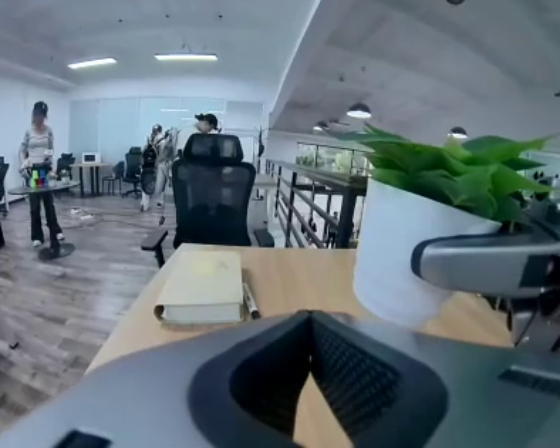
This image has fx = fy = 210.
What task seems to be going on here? A gripper seems to be working at a desk, perhaps about to handle one of the items on it.
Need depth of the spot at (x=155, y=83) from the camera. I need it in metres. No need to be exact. 4.0
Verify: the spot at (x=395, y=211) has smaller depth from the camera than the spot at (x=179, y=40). yes
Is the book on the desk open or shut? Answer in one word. Shut
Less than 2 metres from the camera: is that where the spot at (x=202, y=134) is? yes
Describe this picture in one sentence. A gripper is held over a wooden desk with a thick pale book, a marker and a leafy green plant in a white pot, with a black office chair and a few people in the office behind.
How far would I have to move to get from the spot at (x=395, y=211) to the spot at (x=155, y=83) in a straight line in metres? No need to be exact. 5.8
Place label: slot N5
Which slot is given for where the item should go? The item should go in slot N5.
